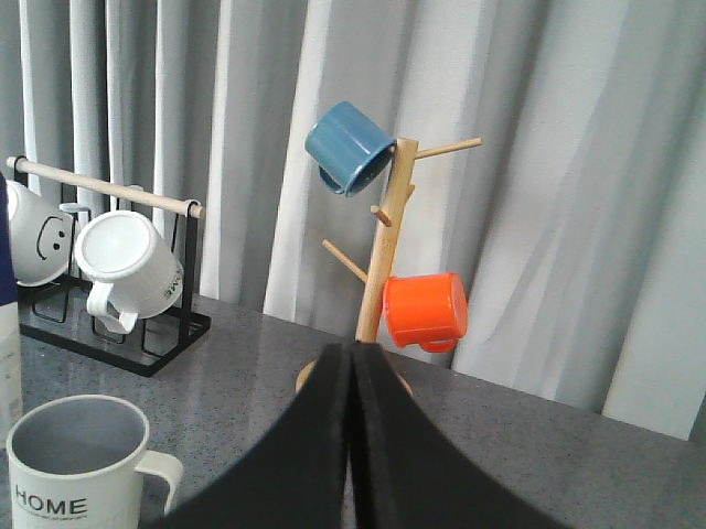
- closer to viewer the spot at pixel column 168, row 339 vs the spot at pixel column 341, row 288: spot at pixel column 168, row 339
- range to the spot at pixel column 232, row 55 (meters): 0.663
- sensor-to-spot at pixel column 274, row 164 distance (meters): 0.733
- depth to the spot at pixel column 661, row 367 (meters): 0.624
